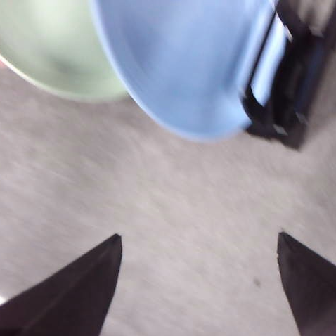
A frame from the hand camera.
How far are you from the blue plate @ 177,62? Measure from the fingertips. [cm] Answer: 20.4
